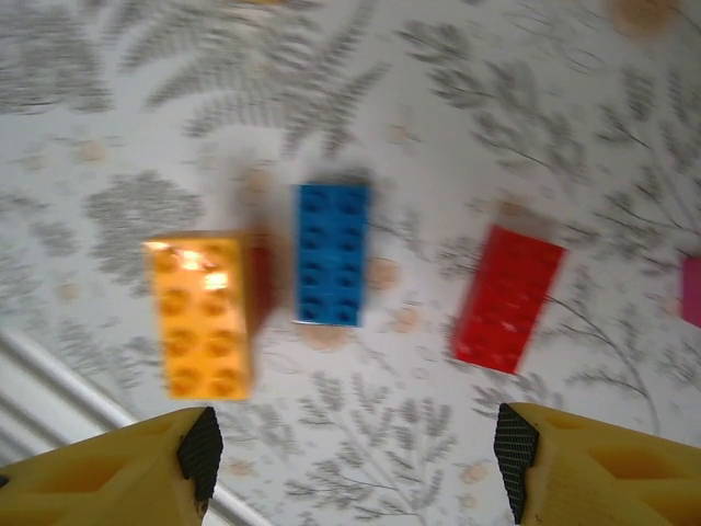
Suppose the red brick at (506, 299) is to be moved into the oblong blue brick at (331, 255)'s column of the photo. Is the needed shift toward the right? no
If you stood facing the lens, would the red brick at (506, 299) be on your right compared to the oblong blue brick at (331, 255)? no
